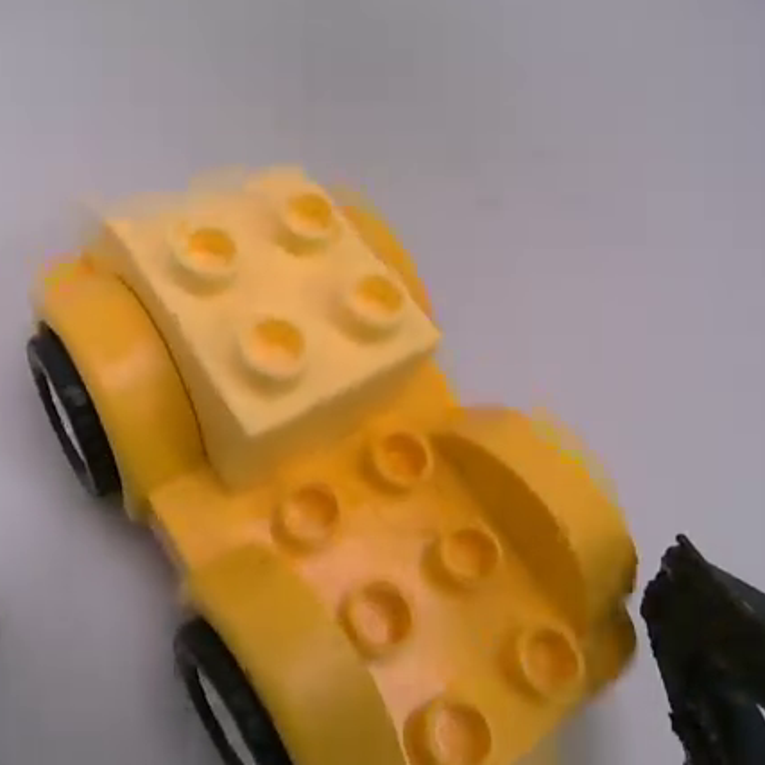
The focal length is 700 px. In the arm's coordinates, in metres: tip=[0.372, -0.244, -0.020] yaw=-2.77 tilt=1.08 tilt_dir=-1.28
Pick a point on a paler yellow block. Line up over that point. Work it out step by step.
Paler yellow block: pixel (266, 326)
Where the gripper would land: (293, 595)
Offset right in the picture ≈ -0.007 m
Offset up in the picture ≈ 0.027 m
Picture right, in the arm's axes = (cos(yaw), sin(yaw)) = (cos(-2.77), sin(-2.77)) = (-0.932, -0.363)
Picture up, in the arm's axes = (-sin(yaw), cos(yaw)) = (0.363, -0.932)
Move = offset right × picture right + offset up × picture up = -0.007 × (-0.932, -0.363) + 0.027 × (0.363, -0.932) = (0.016, -0.023) m
Target = tip + move = (0.372, -0.244) + (0.016, -0.023) = (0.388, -0.267) m
Distance to move = √(0.016² + (-0.023)²) = 0.028 m
Lined up before the move (within 0.02 m)? 0.028 ≥ 0.02, so no
